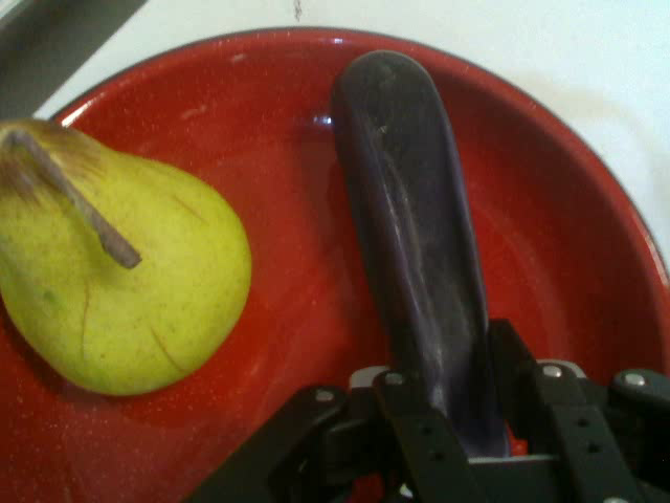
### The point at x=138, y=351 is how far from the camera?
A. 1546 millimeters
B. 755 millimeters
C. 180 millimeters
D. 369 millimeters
C

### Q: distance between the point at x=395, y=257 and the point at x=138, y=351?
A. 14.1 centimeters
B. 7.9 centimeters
B

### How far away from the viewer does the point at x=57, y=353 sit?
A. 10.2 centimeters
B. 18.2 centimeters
B

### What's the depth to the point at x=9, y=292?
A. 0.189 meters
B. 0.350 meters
A

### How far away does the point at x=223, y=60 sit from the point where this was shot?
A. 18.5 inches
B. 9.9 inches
B

